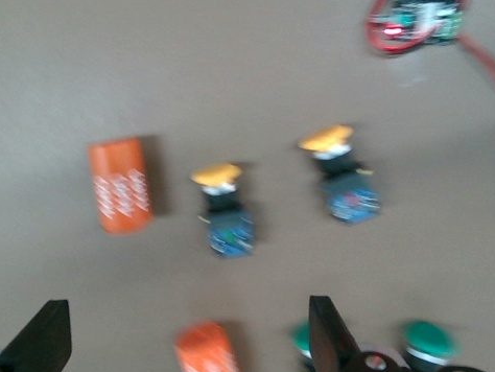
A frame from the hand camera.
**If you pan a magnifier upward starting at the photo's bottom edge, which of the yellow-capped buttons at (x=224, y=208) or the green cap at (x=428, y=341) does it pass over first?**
the green cap

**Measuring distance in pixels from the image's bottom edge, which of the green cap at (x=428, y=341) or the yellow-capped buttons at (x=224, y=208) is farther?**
the yellow-capped buttons

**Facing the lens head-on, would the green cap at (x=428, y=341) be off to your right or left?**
left

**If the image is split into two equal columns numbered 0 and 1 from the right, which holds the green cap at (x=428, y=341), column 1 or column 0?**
column 0

